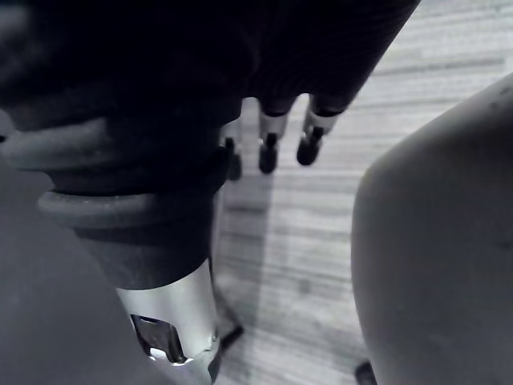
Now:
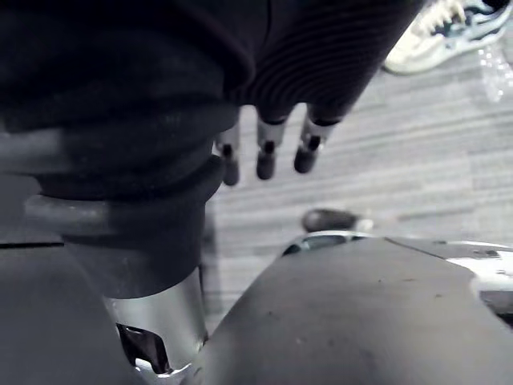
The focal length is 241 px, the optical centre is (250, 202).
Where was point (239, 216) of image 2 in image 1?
[287, 200]
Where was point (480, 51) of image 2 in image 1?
out of view
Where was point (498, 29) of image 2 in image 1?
out of view
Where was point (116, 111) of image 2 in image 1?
on the gripper
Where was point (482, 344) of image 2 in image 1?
out of view
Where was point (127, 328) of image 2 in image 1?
on the gripper
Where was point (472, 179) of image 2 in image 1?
out of view
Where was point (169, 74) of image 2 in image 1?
on the gripper
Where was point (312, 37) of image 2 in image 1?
on the gripper
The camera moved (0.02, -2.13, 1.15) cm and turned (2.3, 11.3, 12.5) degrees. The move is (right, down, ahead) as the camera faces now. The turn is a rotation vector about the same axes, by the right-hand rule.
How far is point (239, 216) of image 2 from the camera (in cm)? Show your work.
Same point in image 1: (287, 200)
Lens distortion: small
Without the rotation = (287, 200) rotated by (-2.3, -11.3, -12.5) degrees = (239, 207)
Parallax in y = 207 - 216 = -9 px, too small to triangulate
Depth ≈ 61.6 cm
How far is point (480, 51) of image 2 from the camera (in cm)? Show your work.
Same point in image 1: out of view, so can't triangulate
Depth ≈ 48.4 cm
